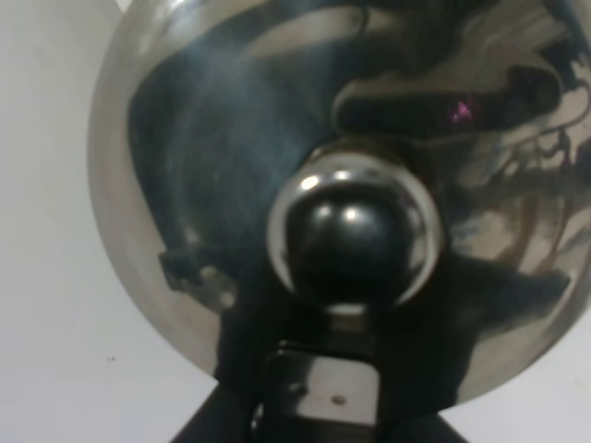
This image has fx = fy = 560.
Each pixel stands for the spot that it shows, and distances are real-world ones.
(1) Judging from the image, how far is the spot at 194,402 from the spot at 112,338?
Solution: 6.0 centimetres
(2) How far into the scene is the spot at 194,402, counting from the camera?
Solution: 31.9 centimetres
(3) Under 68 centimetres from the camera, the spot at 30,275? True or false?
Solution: true
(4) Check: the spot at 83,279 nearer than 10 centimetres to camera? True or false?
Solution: false
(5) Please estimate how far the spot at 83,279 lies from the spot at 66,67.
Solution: 11.2 centimetres
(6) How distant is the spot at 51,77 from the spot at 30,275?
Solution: 10.3 centimetres
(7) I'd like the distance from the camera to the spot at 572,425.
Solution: 30.8 centimetres
